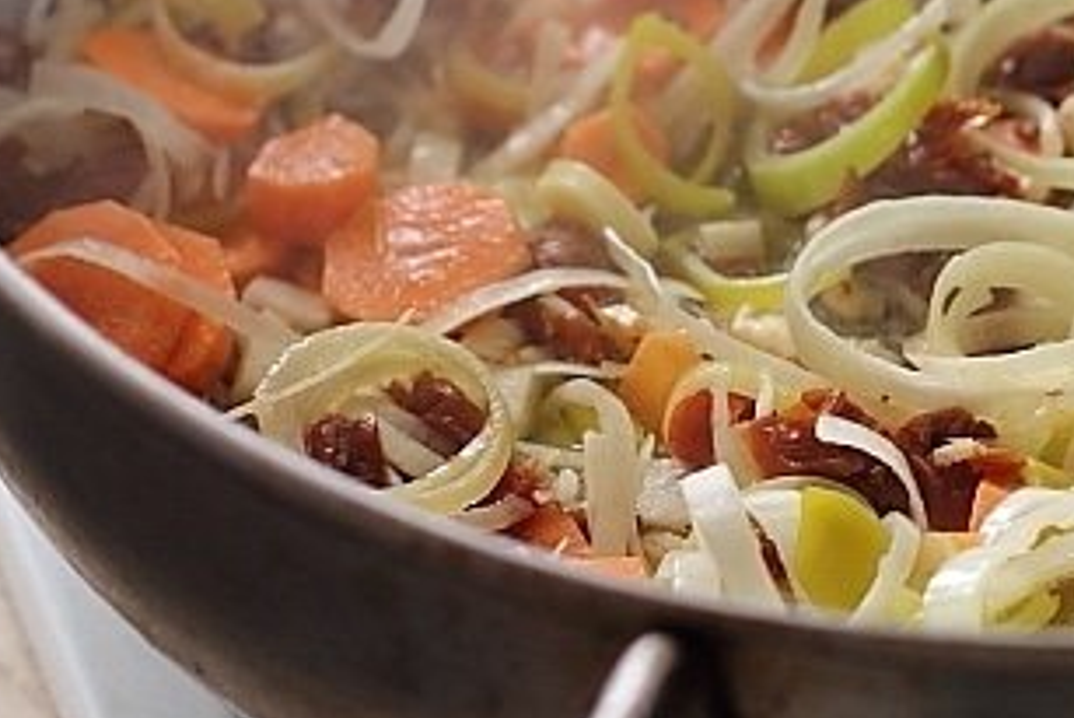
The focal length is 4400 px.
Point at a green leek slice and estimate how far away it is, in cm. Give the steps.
Pixel: (851, 141)
Edges: (764, 204), (946, 71)
Apparent size = sqrt((946 - 764)^2 + (204 - 71)^2) = 225 px
Real size ≈ 2.5 cm
Distance = focal length * real size / apparent size = 4400 * 2.5 / 225 = 48.9 cm
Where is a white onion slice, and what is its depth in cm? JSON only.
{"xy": [970, 236], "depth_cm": 46.3}
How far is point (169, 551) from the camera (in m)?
0.39
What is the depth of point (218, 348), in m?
0.45
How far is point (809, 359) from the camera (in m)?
0.45
